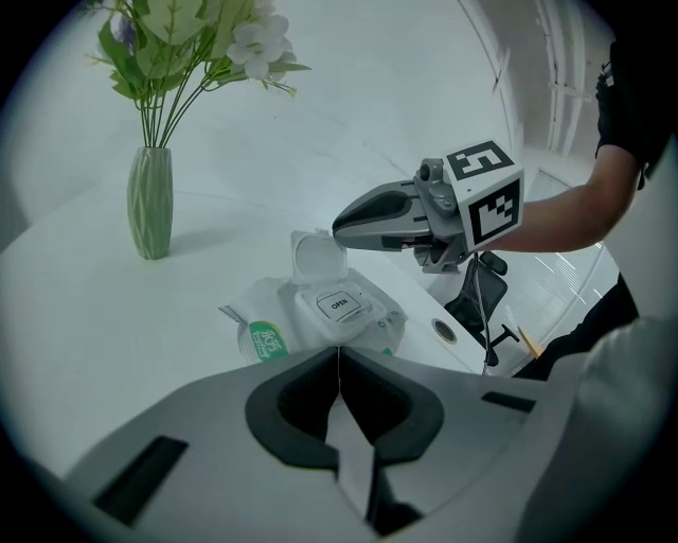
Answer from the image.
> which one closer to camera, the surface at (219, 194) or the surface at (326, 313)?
The surface at (326, 313)
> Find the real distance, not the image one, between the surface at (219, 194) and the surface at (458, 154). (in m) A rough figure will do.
0.54 m
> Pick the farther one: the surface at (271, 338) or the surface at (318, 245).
The surface at (318, 245)
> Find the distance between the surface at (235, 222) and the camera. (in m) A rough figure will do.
0.31 m
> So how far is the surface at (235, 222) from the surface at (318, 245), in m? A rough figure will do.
0.25 m
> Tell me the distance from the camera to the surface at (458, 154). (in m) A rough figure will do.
0.12 m
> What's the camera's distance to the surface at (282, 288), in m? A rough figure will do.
0.14 m
